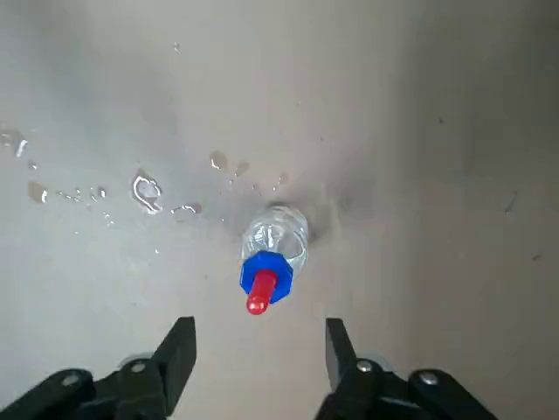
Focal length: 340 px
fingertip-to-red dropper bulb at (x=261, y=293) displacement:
Left by 0.3cm / up by 0.0cm / forward by 4.7cm.
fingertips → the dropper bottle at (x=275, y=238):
10.7cm.
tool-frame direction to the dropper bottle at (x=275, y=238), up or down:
Up.
